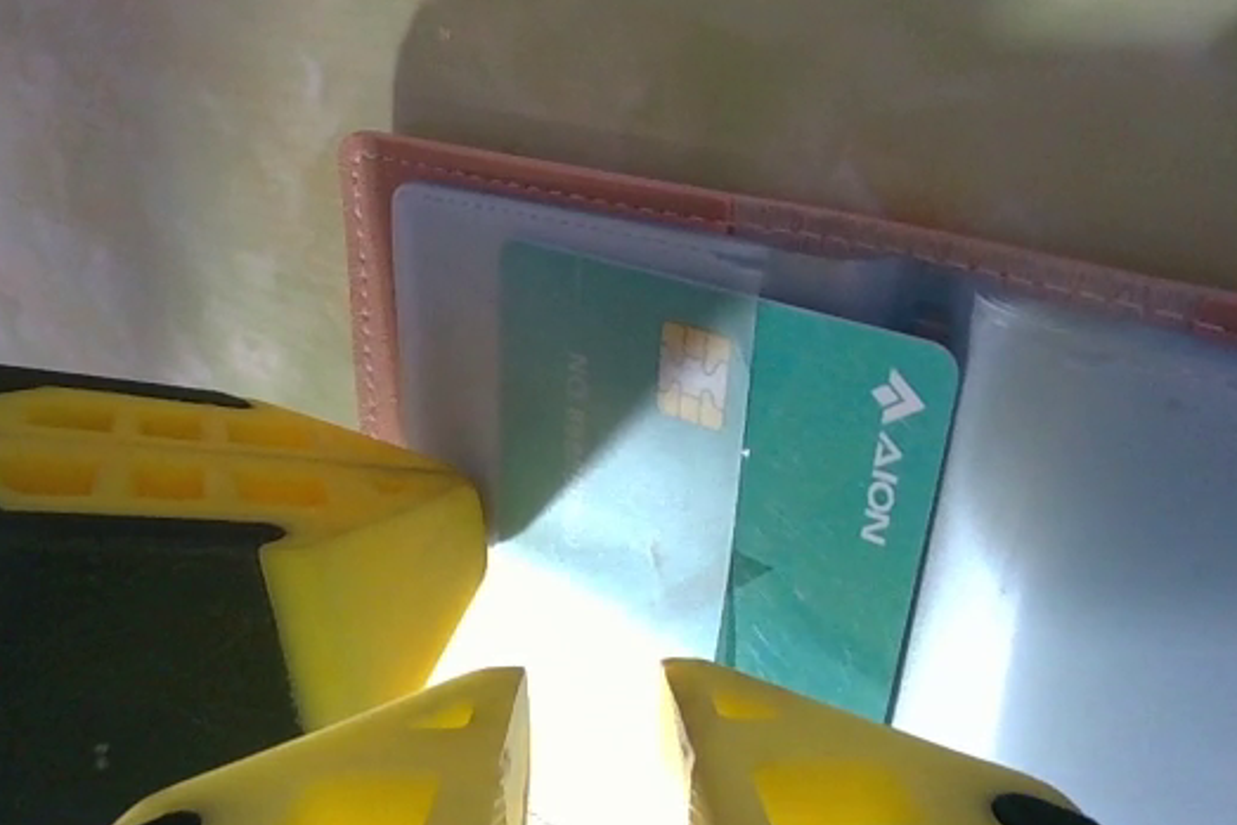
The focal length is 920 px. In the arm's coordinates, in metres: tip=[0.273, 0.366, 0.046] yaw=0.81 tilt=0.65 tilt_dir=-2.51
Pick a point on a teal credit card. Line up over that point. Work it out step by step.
Teal credit card: at (850, 403)
Spot straight below the gripper: (702, 604)
Offset right in the picture ≈ 0.016 m
Offset up in the picture ≈ 0.029 m
Picture right, in the arm's axes = (cos(yaw), sin(yaw)) = (cos(0.81), sin(0.81)) = (0.689, 0.724)
Picture up, in the arm's axes = (-sin(yaw), cos(yaw)) = (-0.724, 0.689)
Move = offset right × picture right + offset up × picture up = 0.016 × (0.689, 0.724) + 0.029 × (-0.724, 0.689) = (-0.010, 0.032) m
Goal = tip + move = (0.273, 0.366) + (-0.010, 0.032) = (0.263, 0.398) m
Length of the move = √((-0.010)² + 0.032²) = 0.034 m
Lined up already (within 0.02 m)? 0.034 ≥ 0.02, so no
